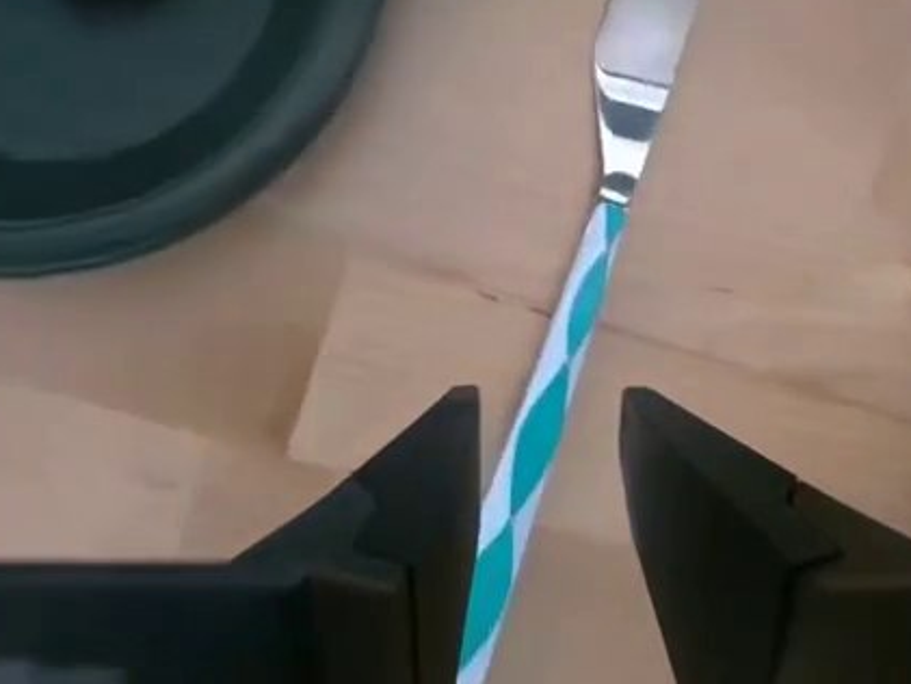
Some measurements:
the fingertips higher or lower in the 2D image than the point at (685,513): Higher.
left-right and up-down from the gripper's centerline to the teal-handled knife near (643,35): Right 2.0 cm, up 5.5 cm.
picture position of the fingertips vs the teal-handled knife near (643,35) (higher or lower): Lower.
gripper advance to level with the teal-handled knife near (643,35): 5.5 cm.
